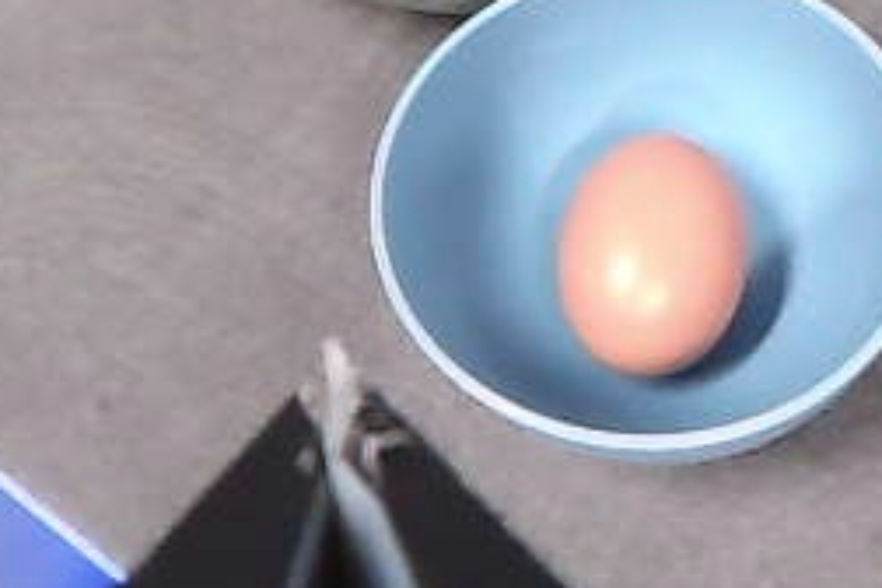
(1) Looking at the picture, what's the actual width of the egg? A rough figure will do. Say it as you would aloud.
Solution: four centimetres
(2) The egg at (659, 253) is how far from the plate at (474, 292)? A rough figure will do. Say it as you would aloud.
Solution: five centimetres
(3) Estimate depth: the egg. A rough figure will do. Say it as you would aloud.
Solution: thirty-five centimetres
